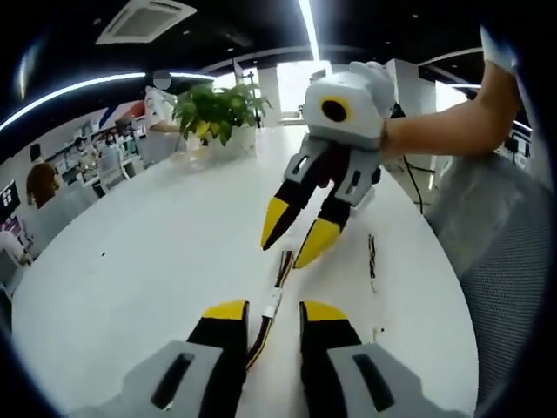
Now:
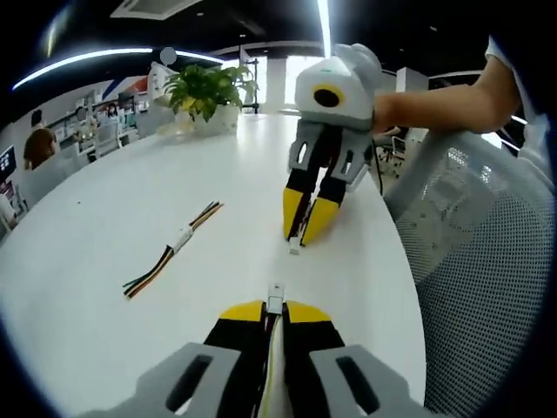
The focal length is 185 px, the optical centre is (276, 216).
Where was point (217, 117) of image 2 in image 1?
[233, 140]
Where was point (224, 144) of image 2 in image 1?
[251, 170]
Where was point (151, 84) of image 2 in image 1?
[148, 109]
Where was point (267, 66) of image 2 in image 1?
[259, 77]
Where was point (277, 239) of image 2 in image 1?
[364, 280]
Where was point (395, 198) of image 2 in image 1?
[438, 214]
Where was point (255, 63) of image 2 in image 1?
[250, 76]
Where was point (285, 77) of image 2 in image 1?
[277, 85]
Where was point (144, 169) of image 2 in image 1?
[171, 207]
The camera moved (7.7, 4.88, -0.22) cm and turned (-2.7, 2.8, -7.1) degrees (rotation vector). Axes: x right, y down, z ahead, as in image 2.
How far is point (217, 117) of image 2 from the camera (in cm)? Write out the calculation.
Match in image 1: (233, 140)
Lens distortion: too large to triangulate
Depth by eye ≈ 60.3 cm
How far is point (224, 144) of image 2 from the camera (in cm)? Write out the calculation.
Match in image 1: (251, 170)
Lens distortion: too large to triangulate
Depth by eye ≈ 51.1 cm
